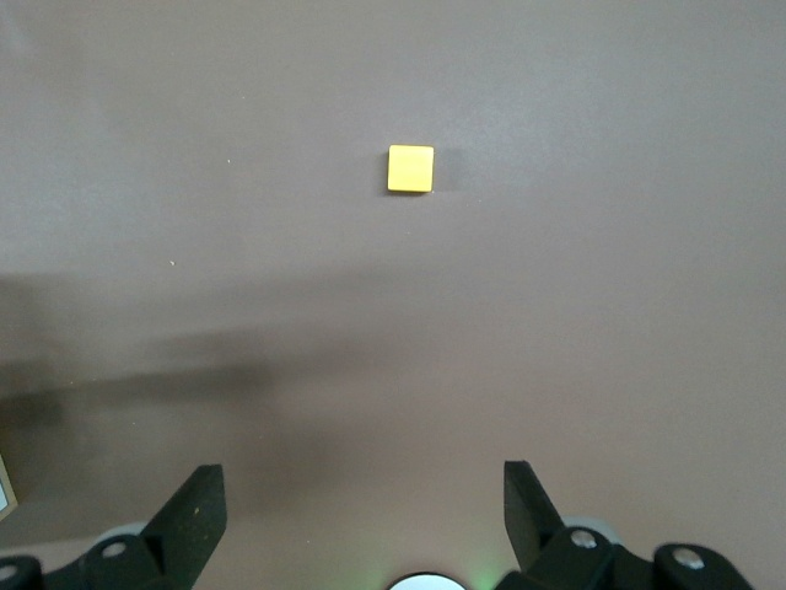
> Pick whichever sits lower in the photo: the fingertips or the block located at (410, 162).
The fingertips
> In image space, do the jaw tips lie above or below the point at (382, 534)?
Above
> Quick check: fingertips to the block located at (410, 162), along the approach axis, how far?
40.0 centimetres
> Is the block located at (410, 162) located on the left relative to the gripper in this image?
No
